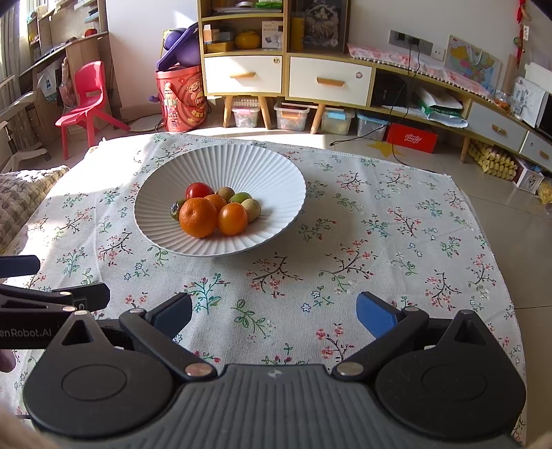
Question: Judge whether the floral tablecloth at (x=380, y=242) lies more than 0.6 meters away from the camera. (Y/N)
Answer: N

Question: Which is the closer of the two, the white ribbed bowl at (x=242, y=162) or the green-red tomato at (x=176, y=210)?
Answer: green-red tomato

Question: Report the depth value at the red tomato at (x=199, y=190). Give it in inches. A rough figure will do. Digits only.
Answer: 12

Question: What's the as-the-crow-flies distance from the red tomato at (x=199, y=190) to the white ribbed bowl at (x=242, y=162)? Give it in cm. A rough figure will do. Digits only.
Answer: 9

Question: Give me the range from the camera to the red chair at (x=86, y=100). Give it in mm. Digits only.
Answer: 1067

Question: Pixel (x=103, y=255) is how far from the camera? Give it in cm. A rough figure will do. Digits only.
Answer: 27

